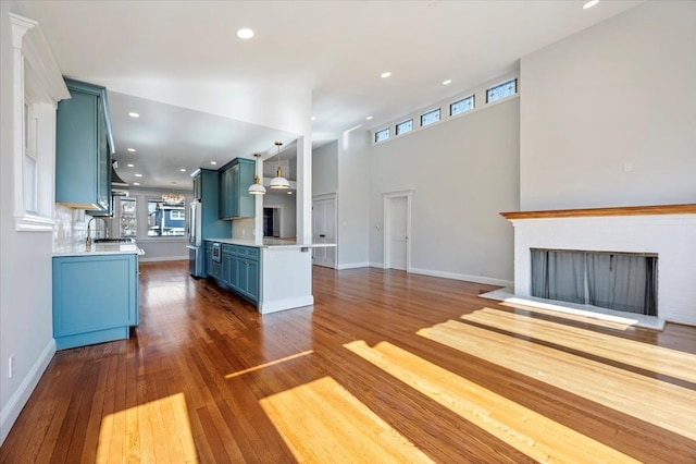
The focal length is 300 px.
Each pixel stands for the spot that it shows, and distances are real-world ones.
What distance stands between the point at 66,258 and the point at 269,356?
2.10 m

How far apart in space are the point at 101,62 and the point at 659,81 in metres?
6.42

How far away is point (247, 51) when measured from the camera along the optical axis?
3.16 metres

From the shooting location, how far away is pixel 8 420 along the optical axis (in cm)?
168

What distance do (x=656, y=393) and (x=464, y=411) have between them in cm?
138

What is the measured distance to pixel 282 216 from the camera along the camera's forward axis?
13.3 m

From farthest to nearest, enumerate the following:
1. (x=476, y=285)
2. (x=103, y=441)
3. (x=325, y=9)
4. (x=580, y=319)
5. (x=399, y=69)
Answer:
(x=476, y=285) → (x=399, y=69) → (x=580, y=319) → (x=325, y=9) → (x=103, y=441)

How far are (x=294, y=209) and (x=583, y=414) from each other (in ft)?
41.1

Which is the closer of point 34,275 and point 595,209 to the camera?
point 34,275

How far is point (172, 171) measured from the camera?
745 cm

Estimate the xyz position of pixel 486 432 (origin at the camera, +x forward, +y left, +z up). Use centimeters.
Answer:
(167, -76, -110)

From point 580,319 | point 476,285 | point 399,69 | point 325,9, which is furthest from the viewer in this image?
point 476,285

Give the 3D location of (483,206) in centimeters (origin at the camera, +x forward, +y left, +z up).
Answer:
(610, -273, 51)

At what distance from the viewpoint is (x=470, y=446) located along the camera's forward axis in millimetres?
1570

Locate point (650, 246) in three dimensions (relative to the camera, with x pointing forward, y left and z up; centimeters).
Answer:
(388, -388, -19)

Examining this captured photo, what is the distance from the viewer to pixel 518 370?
239cm

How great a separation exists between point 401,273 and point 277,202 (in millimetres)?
7537

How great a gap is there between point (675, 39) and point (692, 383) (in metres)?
4.18

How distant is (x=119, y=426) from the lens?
1.72m

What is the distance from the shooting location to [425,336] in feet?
10.4

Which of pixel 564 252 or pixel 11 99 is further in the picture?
pixel 564 252

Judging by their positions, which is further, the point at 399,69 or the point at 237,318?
the point at 399,69

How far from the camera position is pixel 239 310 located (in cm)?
421
